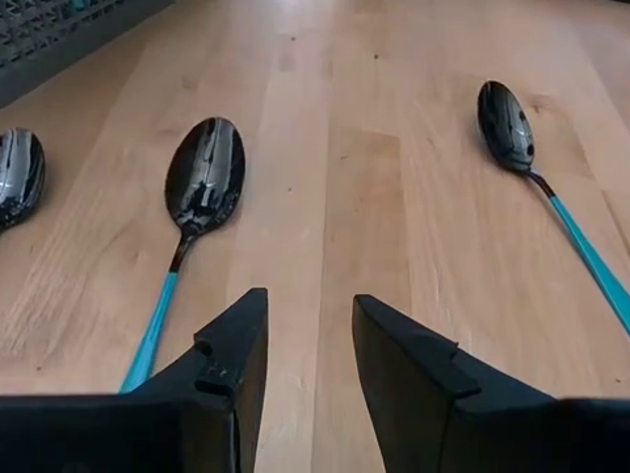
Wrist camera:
Input: Looking at this photo, is the spot at pixel (593, 373) farther from the camera than the spot at pixel (568, 163)?
Output: No.
Input: Looking at this photo, is the spot at pixel (105, 305) farther from the camera than the spot at pixel (463, 63)?
Output: No.
Input: Looking at this photo, is the spot at pixel (175, 213) farther from the camera than the spot at pixel (450, 241)?
Output: No.
Input: The spot at pixel (450, 241) to the spot at pixel (175, 213), how far in cm? Reply in plain English.
Output: The vector from the spot at pixel (450, 241) to the spot at pixel (175, 213) has a length of 15.4 cm.
Input: Is the spot at pixel (303, 400) out past 40 cm from the camera?
Output: No.
Input: Measure the straight-line distance from the spot at pixel (593, 373) to the spot at pixel (568, 163). Answer in cm. Reply in plain English.
Output: The distance of the spot at pixel (593, 373) from the spot at pixel (568, 163) is about 15.6 cm.
